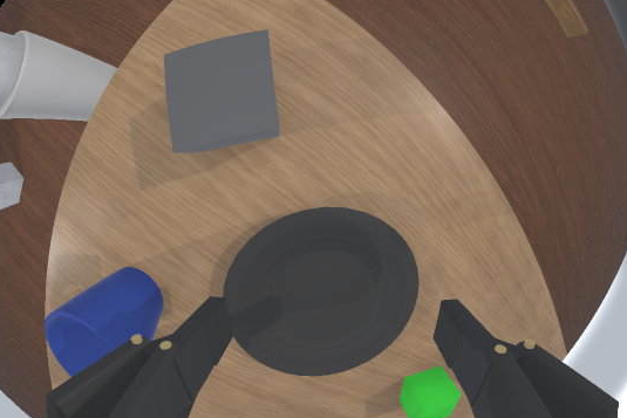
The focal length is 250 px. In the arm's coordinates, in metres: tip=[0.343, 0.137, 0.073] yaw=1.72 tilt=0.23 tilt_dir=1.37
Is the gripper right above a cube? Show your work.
Cube: at (220, 93)
Where the gripper would land: (311, 259)
Offset right in the picture ≈ -0.048 m
Offset up in the picture ≈ 0.107 m
Picture right, in the arm's axes = (cos(yaw), sin(yaw)) = (cos(1.72), sin(1.72)) = (-0.149, 0.989)
Picture up, in the arm's axes = (-sin(yaw), cos(yaw)) = (-0.989, -0.149)
Move = offset right · picture right + offset up · picture up = -0.048 · (-0.149, 0.989) + 0.107 · (-0.989, -0.149) = (-0.099, -0.063) m
Target = tip + move = (0.343, 0.137) + (-0.099, -0.063) = (0.244, 0.074) m
Length of the move = √((-0.099)² + (-0.063)²) = 0.117 m
Lined up (within 0.02 m)? 0.117 ≥ 0.02, so no
